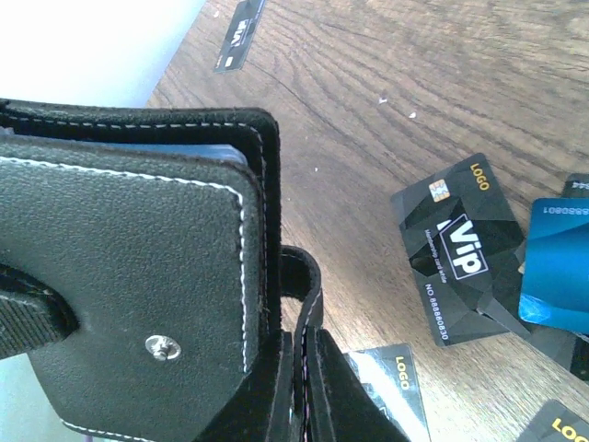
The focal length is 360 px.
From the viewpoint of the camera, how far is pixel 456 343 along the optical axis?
6.49 inches

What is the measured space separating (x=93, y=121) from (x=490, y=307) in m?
0.166

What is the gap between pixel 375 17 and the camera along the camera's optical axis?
256 mm

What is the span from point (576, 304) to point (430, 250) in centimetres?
6.3

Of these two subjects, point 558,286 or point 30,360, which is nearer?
point 30,360

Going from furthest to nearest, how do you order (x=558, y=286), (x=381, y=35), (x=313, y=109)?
1. (x=313, y=109)
2. (x=381, y=35)
3. (x=558, y=286)

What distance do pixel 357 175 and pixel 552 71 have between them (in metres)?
0.110

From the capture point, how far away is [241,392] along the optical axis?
0.062 meters

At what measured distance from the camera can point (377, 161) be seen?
0.221 meters

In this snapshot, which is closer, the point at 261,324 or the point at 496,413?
the point at 261,324

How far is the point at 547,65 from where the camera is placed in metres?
0.172

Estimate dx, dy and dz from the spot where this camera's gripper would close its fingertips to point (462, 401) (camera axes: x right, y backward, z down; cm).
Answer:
(7.4, -6.3, 4.6)

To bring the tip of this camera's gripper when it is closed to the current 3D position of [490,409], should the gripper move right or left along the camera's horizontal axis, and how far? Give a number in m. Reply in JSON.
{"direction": "right", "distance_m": 0.082}

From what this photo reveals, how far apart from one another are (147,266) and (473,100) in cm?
18.8

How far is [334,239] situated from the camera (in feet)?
0.744

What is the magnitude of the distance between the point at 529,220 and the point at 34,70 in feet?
1.908

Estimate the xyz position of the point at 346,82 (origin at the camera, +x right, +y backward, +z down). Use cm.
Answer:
(3.9, -25.7, -9.9)

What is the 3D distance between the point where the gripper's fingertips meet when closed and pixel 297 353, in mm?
12

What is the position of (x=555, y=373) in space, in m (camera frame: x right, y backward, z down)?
(0.103, -0.140, 0.060)

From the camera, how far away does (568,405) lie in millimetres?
135

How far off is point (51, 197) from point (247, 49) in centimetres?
33.9

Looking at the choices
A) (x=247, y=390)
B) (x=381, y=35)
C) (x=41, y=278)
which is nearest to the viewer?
(x=247, y=390)

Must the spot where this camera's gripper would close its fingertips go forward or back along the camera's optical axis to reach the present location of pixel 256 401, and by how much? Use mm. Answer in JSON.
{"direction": "back", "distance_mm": 36}

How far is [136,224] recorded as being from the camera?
0.216 ft

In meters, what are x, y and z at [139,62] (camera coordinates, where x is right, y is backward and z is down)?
(-0.227, -0.526, -0.235)

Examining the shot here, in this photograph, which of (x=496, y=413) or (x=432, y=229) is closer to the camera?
(x=496, y=413)

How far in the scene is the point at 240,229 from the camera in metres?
0.062
